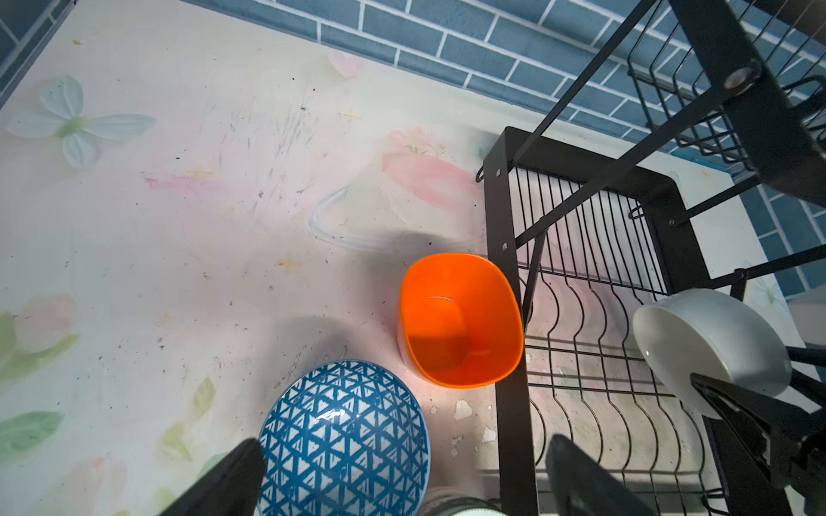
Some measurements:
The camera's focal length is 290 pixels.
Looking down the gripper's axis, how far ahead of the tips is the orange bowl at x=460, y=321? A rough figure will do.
Around 21 cm forward.
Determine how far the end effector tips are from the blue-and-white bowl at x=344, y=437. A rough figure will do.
I'd put it at 17 cm.
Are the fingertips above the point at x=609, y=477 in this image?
Yes.
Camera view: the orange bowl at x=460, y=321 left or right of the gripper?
Right, judging by the image.
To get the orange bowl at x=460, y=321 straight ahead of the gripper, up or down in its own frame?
In the gripper's frame, pointing straight at the orange bowl at x=460, y=321 requires the gripper to move down.
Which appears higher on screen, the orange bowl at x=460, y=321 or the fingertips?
The orange bowl at x=460, y=321 is higher in the picture.
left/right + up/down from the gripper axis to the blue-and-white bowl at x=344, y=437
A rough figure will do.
It's 5 cm left and 13 cm down in the gripper's frame.
